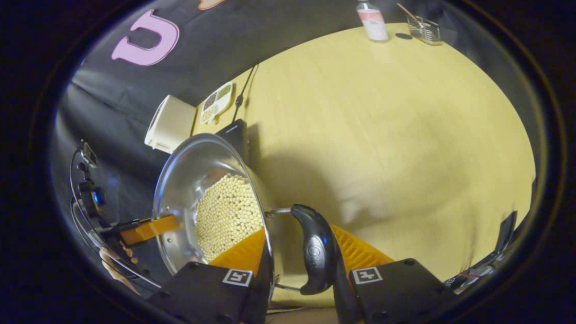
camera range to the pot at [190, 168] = 9.2 inches
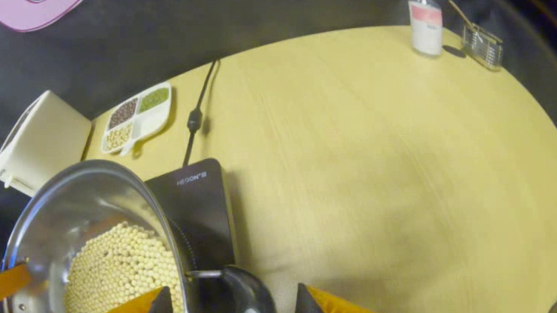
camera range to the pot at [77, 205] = 7.7 inches
